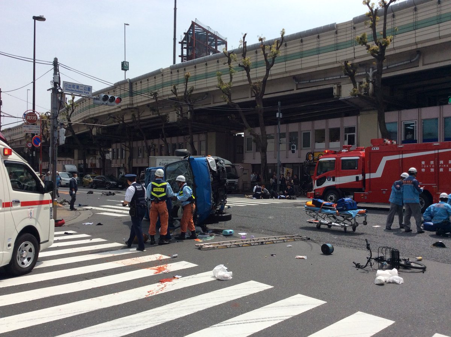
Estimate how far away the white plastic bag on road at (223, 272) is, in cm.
643.4
